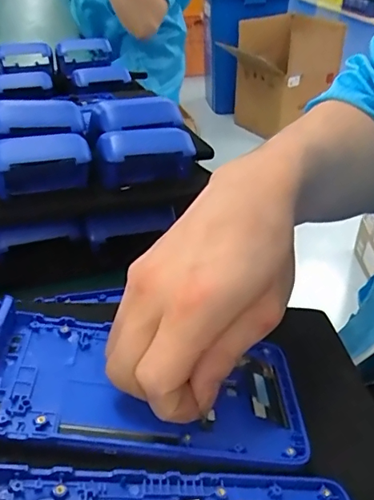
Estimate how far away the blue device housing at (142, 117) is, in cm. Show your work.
Endpoints: (89, 122), (182, 114)
Physical size: about 8.5 cm
Size in the image = sqrt((182 - 89)^2 + (122 - 114)^2) = 93 px
Focal length: about 490 px
Depth = focal length * physical size / size in the image = 490 * 8.5 / 93 = 44.8 cm
